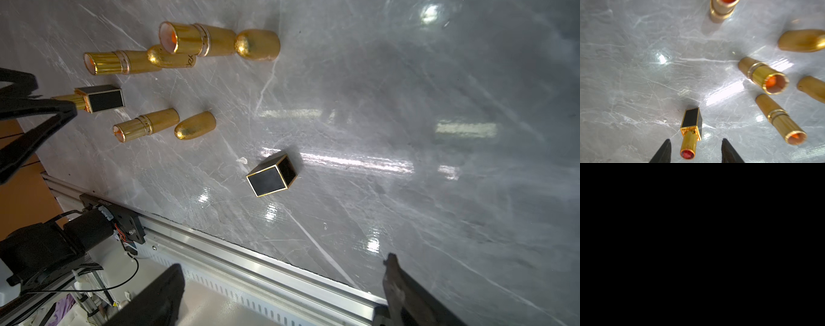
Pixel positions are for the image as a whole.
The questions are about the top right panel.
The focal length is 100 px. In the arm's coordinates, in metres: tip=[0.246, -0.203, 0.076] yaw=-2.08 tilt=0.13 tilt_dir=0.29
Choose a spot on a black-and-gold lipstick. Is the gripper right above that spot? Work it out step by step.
Black-and-gold lipstick: pixel (691, 133)
Going straight down, the gripper lands at: (700, 113)
Offset right in the picture: about -0.009 m
Offset up in the picture: about -0.010 m
Picture right, in the arm's axes = (cos(yaw), sin(yaw)) = (cos(-2.08), sin(-2.08)) = (-0.487, -0.873)
Picture up, in the arm's axes = (-sin(yaw), cos(yaw)) = (0.873, -0.487)
Move = offset right * picture right + offset up * picture up = -0.009 * (-0.487, -0.873) + (-0.010) * (0.873, -0.487) = (-0.004, 0.013) m
Target = tip + move = (0.246, -0.203) + (-0.004, 0.013) = (0.242, -0.190) m
Distance to move = sqrt((-0.004)^2 + 0.013^2) = 0.014 m
Lined up (within 0.02 m)? 0.014 < 0.02, so yes
